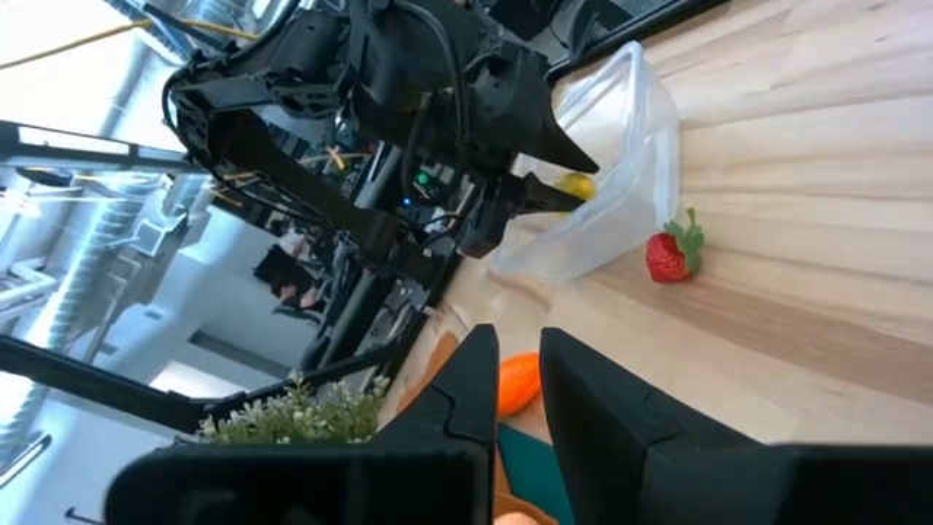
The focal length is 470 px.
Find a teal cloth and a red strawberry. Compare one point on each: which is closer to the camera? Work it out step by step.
Teal cloth: at (529, 460), depth ~ 35.2 cm
Red strawberry: at (672, 257), depth ~ 29.2 cm
Depths: 29.2 < 35.2
Closer: red strawberry
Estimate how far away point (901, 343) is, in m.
0.184
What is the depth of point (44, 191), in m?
3.504
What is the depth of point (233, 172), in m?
0.567
